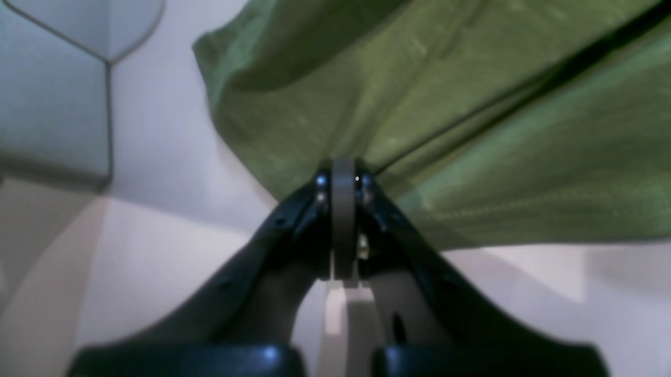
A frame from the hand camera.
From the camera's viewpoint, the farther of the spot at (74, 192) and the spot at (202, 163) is the spot at (74, 192).
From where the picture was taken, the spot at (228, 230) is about 12.1 cm away.
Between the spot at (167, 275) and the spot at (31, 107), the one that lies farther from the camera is the spot at (31, 107).
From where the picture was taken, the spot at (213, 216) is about 12.4 cm away.
